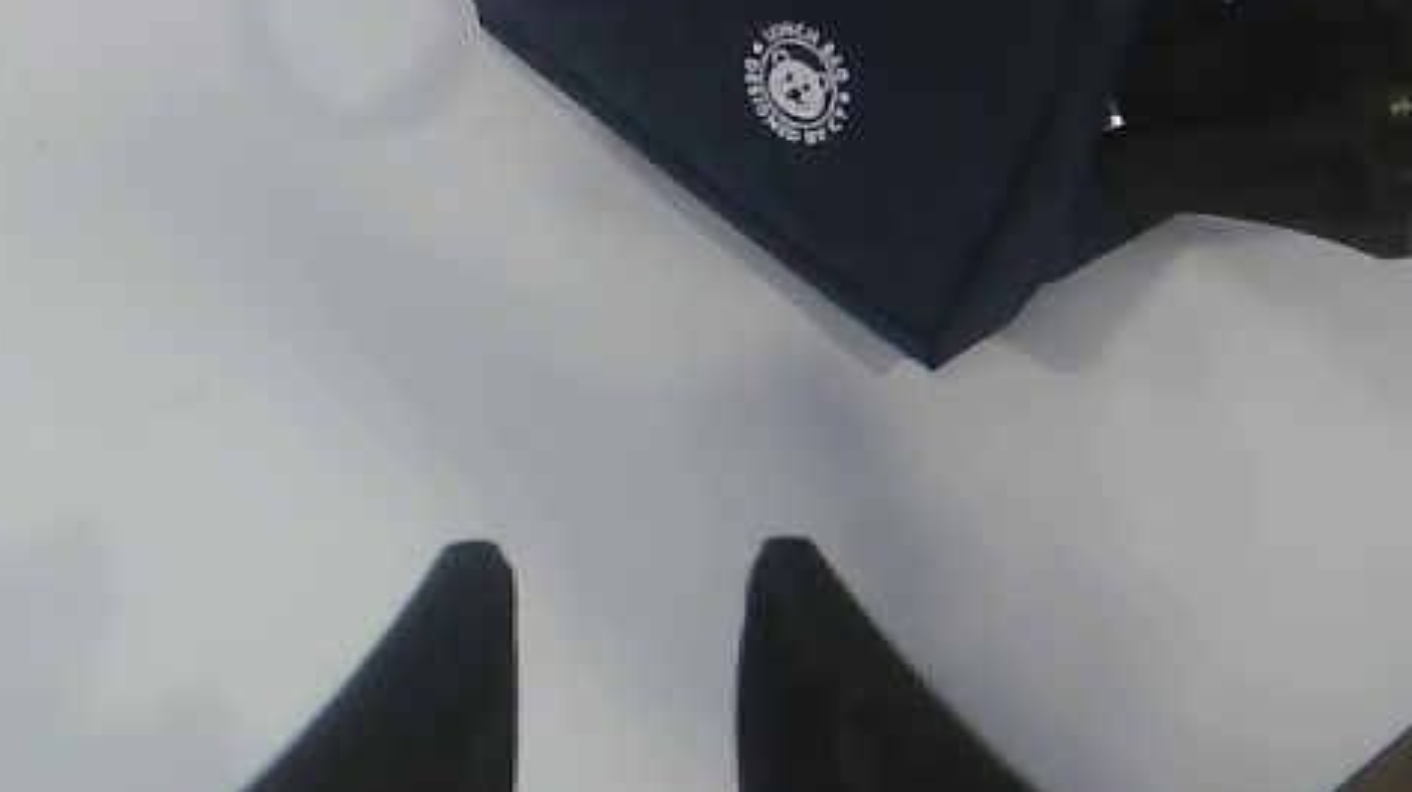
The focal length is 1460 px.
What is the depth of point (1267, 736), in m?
0.353
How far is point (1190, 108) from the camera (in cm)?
34.4
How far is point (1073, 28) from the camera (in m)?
0.313
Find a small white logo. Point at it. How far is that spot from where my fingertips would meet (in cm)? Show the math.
Where the fingertips would meet: pixel (635, 691), depth ~ 12.0 cm
Small white logo: pixel (796, 75), depth ~ 37.9 cm
Forward = object depth - fingertip depth = 37.9 - 12.0 = 25.9 cm
Right of the fingertips ~ 4.8 cm
Down from the fingertips ~ -8.3 cm
Straight-line distance = sqrt(forward**2 + right**2 + down**2) = sqrt(25.9**2 + 4.8**2 + (-8.3)**2) = 27.6 cm
